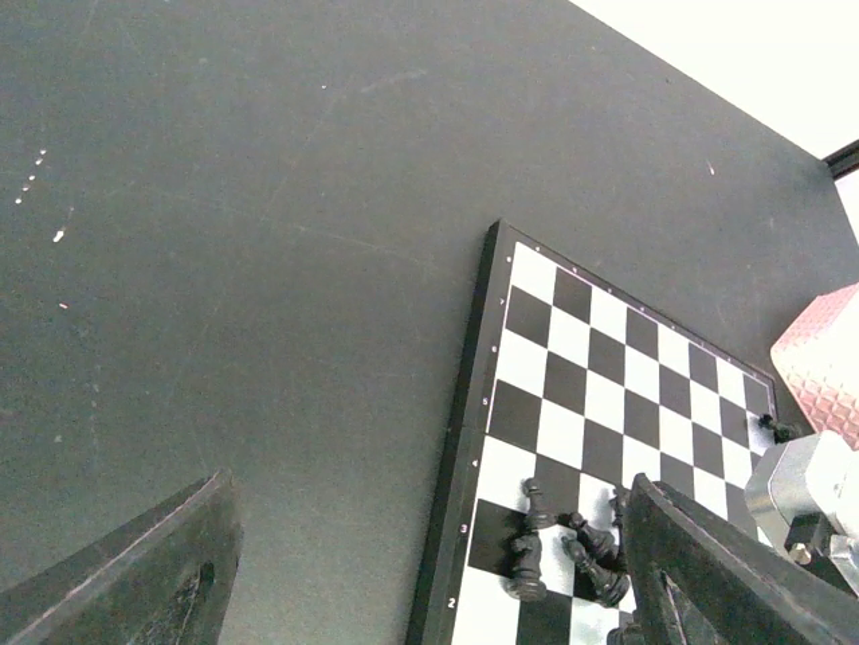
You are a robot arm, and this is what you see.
- Identify whether the pawn at [538, 518] is left or right of the gripper in the image.
- The side of the gripper that the pawn at [538, 518] is on is the right.
- Where does the board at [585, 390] sit laterally compared with the fingertips? A rough figure will do.
- The off-center distance of the board from the gripper centerline is 89 mm to the right.
- Please estimate how far the pawn at [538, 518] lies ahead of the gripper tips along its pointing axis. A rough figure will do.
- Along where the gripper points, the separation between its tips and the pawn at [538, 518] is 117 mm.
- What distance along the pointing axis separates the jaws from the board? A rough figure will do.
- The along-axis distance from the fingertips to the board works out to 197 mm.
